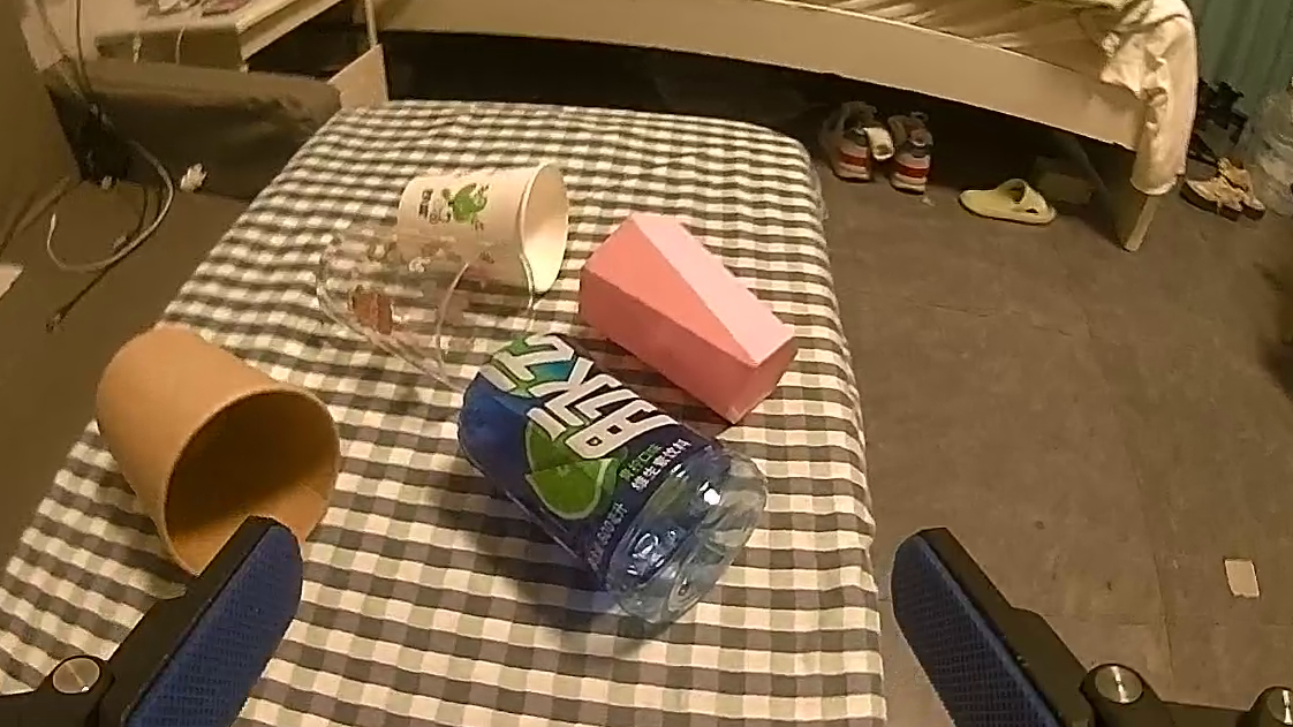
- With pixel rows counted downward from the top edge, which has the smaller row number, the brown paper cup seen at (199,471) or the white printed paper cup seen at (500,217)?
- the white printed paper cup
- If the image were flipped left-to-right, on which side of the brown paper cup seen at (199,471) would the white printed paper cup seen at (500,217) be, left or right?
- left
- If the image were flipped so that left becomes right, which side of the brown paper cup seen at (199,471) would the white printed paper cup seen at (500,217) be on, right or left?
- left
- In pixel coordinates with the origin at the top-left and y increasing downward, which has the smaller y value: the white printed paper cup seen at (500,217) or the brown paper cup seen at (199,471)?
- the white printed paper cup
